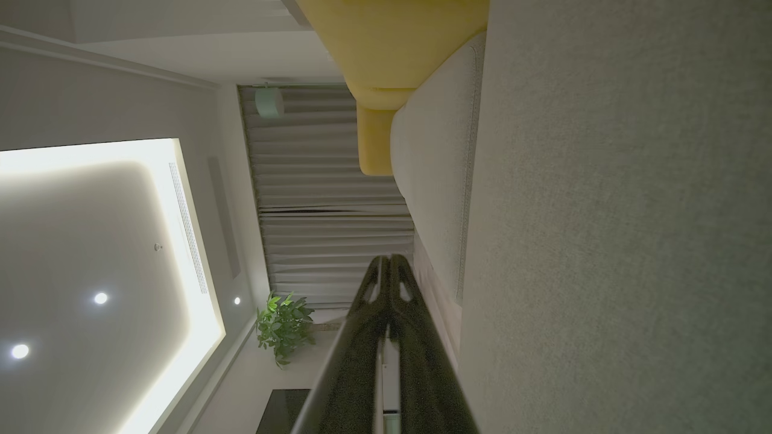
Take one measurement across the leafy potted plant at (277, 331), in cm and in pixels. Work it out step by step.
Real size ~ 67.1 cm
Edge pixels: (260, 345), (309, 308)
Size in the image = sqrt((309 - 260)**2 + (345 - 308)**2) = 61 px
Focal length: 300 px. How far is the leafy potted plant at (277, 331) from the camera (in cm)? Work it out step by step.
Distance from the camera = focal length * real size / size in the image = 300 * 67.1 / 61 = 330.0 cm
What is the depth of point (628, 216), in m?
0.146
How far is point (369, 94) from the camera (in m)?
1.674
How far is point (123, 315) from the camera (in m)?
2.115
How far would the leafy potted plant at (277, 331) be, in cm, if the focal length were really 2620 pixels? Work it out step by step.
Distance from the camera = focal length * real size / size in the image = 2620 * 67.1 / 61 = 2882.0 cm
